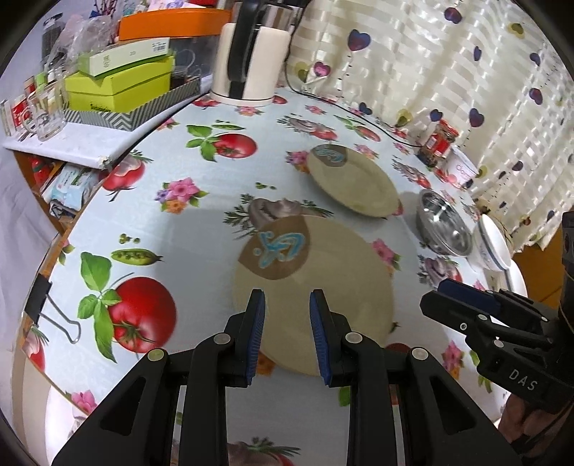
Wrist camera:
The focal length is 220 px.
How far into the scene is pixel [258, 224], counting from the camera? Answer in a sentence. The photo places pixel [258, 224] at a depth of 22.7 cm.
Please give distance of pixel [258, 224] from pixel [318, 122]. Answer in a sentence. Taking depth into account, pixel [258, 224] and pixel [318, 122] are 31.7 cm apart.
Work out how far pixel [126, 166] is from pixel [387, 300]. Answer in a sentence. Pixel [126, 166] and pixel [387, 300] sit about 34.5 cm from each other.
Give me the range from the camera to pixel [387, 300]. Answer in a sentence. From the lens, pixel [387, 300] is about 19.1 cm away.
